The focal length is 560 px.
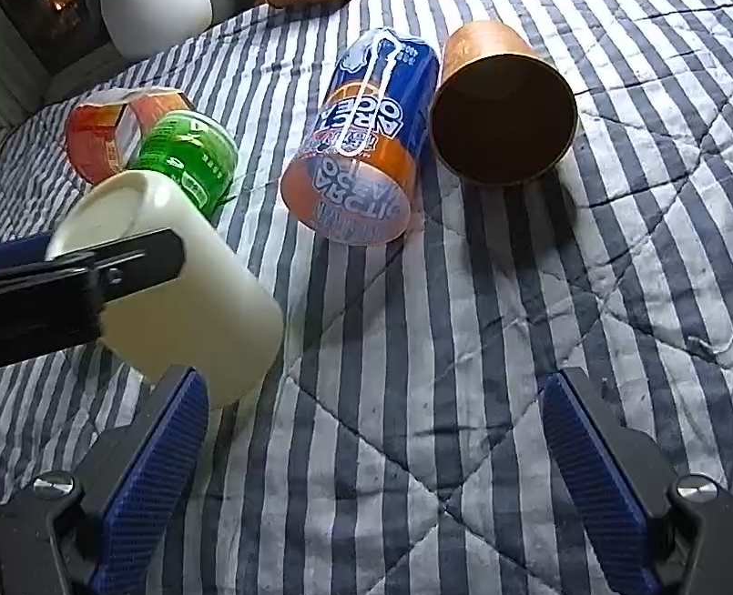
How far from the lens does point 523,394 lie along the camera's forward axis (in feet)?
0.71

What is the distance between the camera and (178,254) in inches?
7.94

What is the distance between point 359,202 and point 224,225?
0.13m

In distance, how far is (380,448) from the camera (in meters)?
0.23

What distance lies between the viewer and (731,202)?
21.9 centimetres

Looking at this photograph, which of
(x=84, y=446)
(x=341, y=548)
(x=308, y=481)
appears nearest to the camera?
(x=341, y=548)

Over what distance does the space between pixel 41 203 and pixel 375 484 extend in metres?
0.50

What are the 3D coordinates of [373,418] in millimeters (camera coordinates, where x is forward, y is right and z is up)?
(238, 3, -52)

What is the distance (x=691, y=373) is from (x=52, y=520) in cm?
20.8

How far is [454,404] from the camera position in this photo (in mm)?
225

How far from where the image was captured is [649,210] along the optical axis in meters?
0.24

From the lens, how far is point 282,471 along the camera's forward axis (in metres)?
0.24

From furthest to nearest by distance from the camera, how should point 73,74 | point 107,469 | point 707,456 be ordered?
1. point 73,74
2. point 707,456
3. point 107,469

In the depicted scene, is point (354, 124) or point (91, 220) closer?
point (91, 220)

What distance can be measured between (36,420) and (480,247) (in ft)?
0.99

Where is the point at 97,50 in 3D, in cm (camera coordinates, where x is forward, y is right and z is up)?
(79.4, -45.3, 39.8)

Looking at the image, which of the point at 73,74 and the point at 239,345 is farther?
the point at 73,74

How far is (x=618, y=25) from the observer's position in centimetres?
32.4

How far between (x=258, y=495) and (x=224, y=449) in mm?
31

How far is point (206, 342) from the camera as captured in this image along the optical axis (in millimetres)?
232

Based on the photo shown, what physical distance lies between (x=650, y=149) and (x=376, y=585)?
24.1 cm

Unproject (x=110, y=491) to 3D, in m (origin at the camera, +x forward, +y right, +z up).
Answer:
(0.077, -0.039, -0.031)

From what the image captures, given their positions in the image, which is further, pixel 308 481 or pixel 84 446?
pixel 84 446
